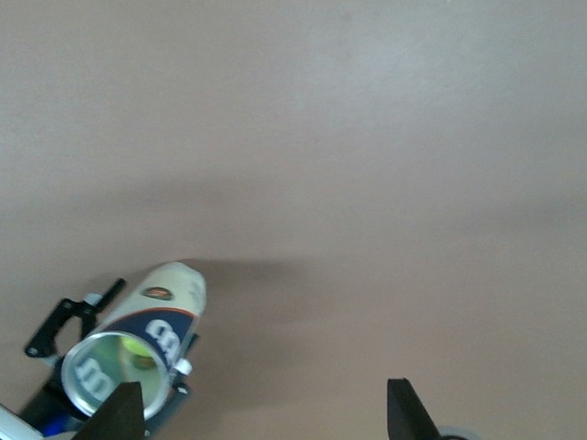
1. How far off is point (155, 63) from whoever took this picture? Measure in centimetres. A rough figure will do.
45 cm.
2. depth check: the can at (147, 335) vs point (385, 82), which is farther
I think point (385, 82).
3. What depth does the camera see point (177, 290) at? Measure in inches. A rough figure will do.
Estimated at 16 in.
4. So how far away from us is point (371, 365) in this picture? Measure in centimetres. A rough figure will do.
54 cm.
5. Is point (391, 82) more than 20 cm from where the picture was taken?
Yes.
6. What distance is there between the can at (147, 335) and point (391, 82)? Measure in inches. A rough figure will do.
Roughly 14 in.
